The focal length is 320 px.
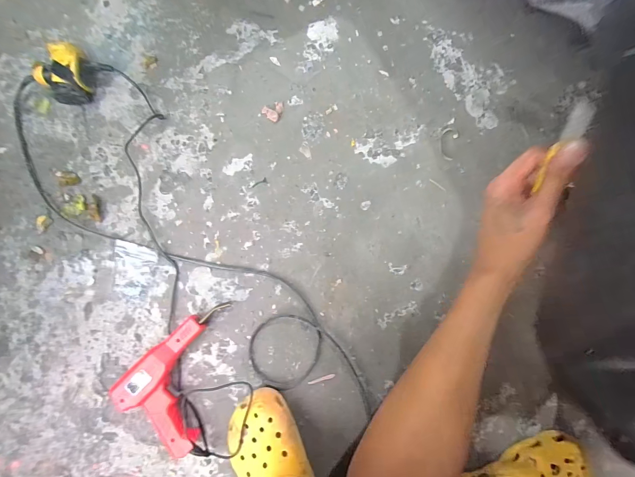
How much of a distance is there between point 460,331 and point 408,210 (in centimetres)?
28.8

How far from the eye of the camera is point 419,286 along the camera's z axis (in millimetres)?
537

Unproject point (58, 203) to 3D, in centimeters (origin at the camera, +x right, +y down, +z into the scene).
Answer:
(-45.4, -6.1, 55.5)

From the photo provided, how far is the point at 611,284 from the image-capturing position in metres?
0.202

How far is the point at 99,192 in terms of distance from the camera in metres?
0.551

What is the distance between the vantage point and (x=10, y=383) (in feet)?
1.712

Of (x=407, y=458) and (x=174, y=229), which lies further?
(x=174, y=229)

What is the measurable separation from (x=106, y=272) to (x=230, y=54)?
0.440 m

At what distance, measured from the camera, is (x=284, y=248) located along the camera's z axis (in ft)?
1.781

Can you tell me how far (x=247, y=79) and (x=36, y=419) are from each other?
671mm

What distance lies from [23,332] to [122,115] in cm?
40.7

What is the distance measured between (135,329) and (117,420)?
146 mm

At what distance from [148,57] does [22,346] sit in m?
0.541

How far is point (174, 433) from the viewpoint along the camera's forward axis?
483 mm

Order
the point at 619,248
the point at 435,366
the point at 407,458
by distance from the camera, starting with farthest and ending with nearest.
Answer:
the point at 435,366 → the point at 407,458 → the point at 619,248

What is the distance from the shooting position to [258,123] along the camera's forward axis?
560 mm

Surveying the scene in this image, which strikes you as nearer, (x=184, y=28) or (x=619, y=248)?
(x=619, y=248)

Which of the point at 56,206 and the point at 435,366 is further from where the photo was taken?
the point at 56,206

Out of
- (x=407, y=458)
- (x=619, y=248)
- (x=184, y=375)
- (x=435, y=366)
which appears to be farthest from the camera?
(x=184, y=375)

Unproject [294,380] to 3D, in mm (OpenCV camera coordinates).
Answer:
(-37, 235, 523)

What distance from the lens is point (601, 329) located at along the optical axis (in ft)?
0.675

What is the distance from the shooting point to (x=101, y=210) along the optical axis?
0.549 meters

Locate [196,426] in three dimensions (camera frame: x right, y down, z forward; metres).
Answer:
(-0.195, 0.303, 0.509)
